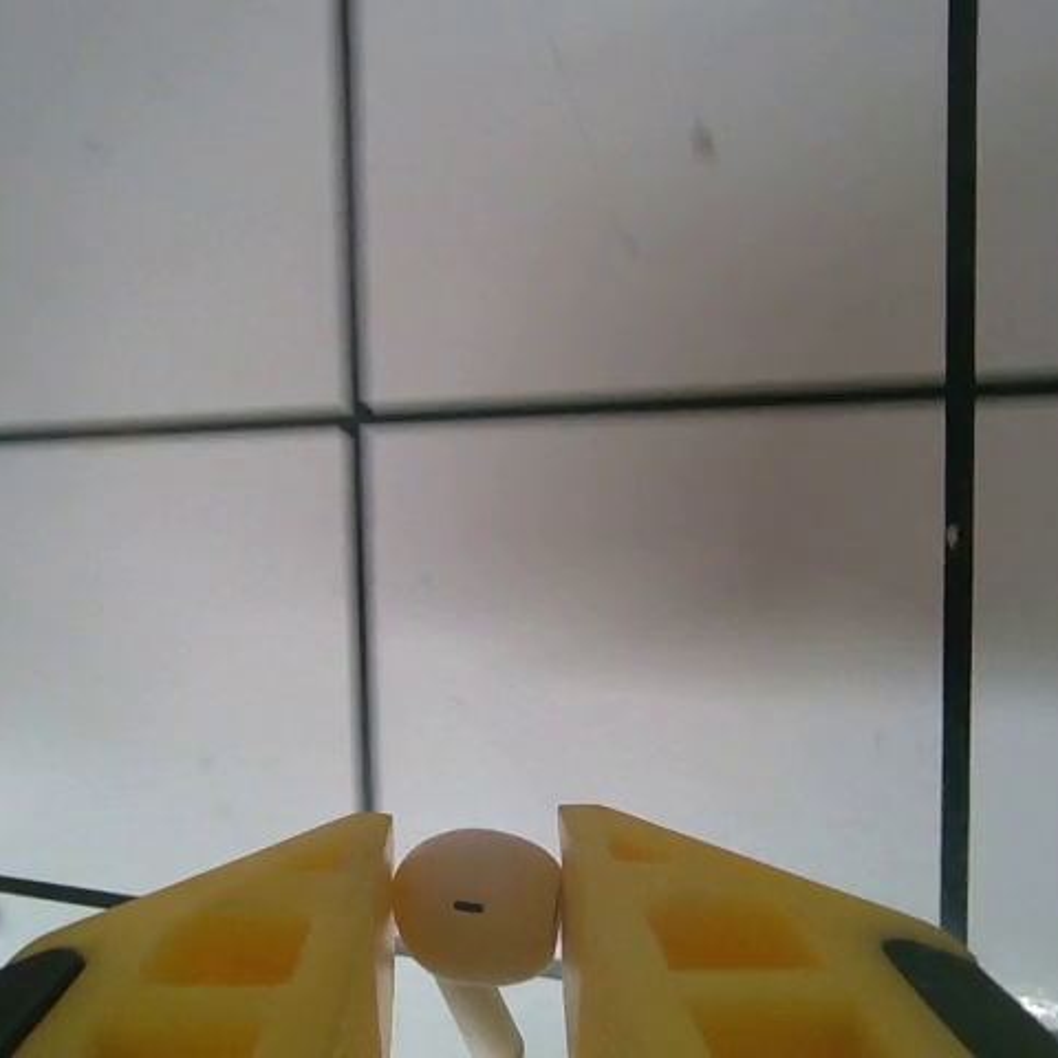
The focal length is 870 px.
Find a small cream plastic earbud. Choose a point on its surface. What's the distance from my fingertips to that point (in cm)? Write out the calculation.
Where the fingertips would meet: pixel (475, 859), depth ~ 9.3 cm
Small cream plastic earbud: pixel (472, 891), depth ~ 8.9 cm
Ahead = object depth - fingertip depth = 8.9 - 9.3 = -0.4 cm
Right of the fingertips ~ 0.0 cm
Down from the fingertips ~ 0.2 cm
Straight-line distance = sqrt(ahead**2 + right**2 + down**2) = sqrt((-0.4)**2 + 0.0**2 + 0.2**2) = 0.4 cm
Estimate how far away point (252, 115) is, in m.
0.16
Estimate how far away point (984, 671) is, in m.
0.13
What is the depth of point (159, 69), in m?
0.17
